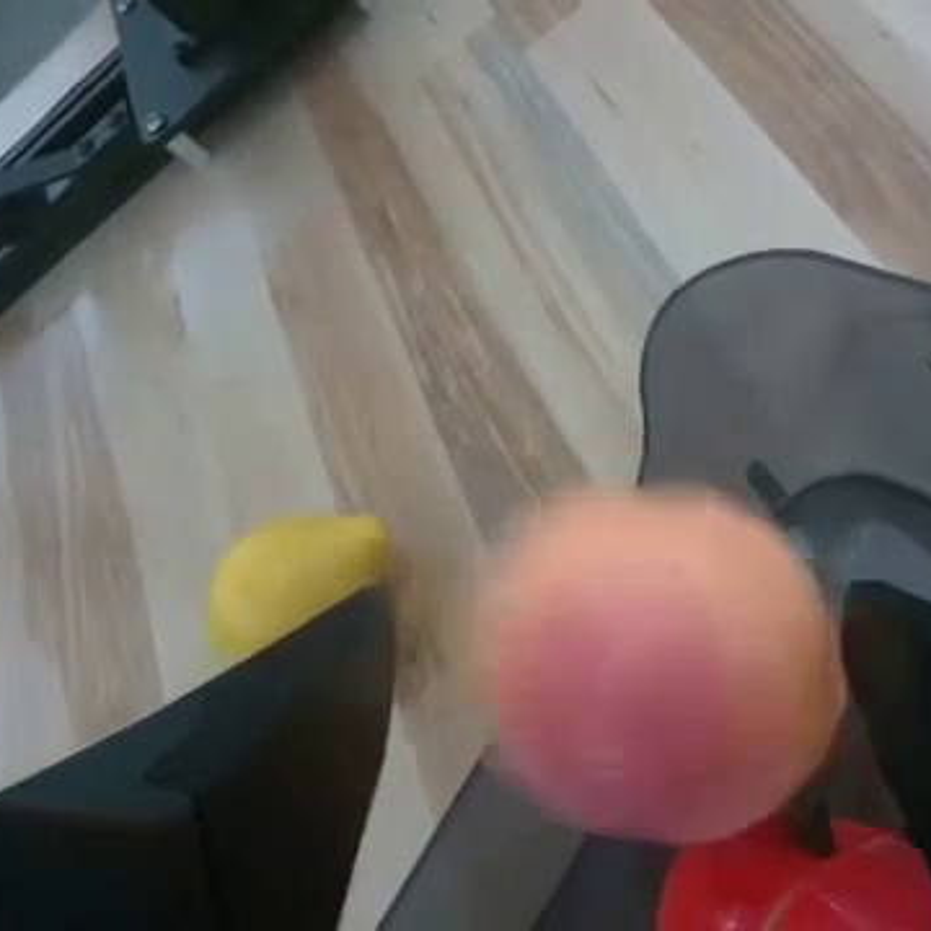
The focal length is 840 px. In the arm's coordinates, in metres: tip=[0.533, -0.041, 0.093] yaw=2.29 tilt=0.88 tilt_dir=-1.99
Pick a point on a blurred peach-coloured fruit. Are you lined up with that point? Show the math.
Blurred peach-coloured fruit: pixel (658, 658)
Going straight down, the gripper lands at: (788, 706)
Offset right in the picture ≈ 0.013 m, after correcting for the viewing angle (in raw pixels, the point is left of the landing spot)
Offset up in the picture ≈ -0.011 m, after correcting for the viewing angle (in raw pixels, the point is above the landing spot)
Picture right, in the arm's axes = (cos(yaw), sin(yaw)) = (cos(2.29), sin(2.29)) = (-0.659, 0.752)
Picture up, in the arm's axes = (-sin(yaw), cos(yaw)) = (-0.752, -0.659)
Move = offset right * picture right + offset up * picture up = 0.013 * (-0.659, 0.752) + (-0.011) * (-0.752, -0.659) = (0.000, 0.017) m
New position = tip + move = (0.533, -0.041) + (0.000, 0.017) = (0.533, -0.024) m
Distance to move = sqrt(0.000^2 + 0.017^2) = 0.017 m
Lined up (within 0.02 m)? 0.017 < 0.02, so yes
